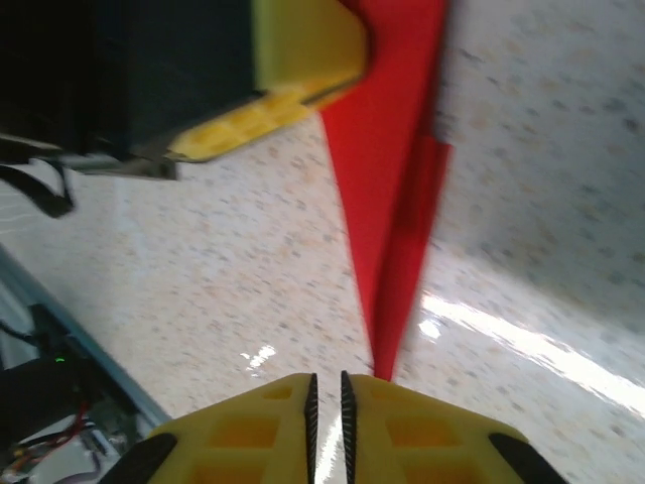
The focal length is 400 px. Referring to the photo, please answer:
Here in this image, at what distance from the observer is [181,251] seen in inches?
8.72

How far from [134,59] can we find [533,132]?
10.2cm

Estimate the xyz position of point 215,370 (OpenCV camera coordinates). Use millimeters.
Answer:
(-64, 73, 232)

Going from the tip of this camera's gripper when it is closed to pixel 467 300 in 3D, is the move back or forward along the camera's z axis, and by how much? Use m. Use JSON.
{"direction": "forward", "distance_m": 0.032}

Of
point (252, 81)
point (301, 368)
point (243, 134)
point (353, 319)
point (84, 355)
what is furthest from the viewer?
point (84, 355)

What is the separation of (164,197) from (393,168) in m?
0.144

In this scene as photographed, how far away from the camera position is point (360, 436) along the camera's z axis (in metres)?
0.062

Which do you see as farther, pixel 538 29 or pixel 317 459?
pixel 317 459

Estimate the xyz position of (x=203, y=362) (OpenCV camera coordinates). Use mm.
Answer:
(-73, 70, 238)

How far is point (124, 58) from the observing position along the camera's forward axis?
94 mm

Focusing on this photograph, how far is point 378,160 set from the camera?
0.424 ft

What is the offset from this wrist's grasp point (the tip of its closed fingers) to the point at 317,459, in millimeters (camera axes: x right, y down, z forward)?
(-4, 70, 99)

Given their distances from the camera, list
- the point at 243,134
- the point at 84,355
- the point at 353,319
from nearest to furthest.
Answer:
the point at 243,134 → the point at 353,319 → the point at 84,355

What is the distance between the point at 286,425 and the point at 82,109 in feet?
0.304

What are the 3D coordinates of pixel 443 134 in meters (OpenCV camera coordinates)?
(0.036, -0.033, 0.117)

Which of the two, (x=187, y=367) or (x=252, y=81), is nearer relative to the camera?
(x=252, y=81)

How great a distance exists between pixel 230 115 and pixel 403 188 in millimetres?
57

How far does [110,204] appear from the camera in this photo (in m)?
0.263

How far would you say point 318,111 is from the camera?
14.0 cm

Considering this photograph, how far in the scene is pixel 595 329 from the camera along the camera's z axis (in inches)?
4.13

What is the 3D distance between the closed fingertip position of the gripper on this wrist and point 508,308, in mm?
62

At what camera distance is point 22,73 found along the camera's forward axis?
94mm

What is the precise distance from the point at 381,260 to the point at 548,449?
7.8 cm

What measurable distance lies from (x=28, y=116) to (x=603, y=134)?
140 mm

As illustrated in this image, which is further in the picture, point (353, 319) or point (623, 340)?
point (353, 319)

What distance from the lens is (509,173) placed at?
4.27 inches

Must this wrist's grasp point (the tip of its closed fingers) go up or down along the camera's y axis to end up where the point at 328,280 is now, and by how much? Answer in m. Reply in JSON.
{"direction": "up", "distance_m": 0.021}
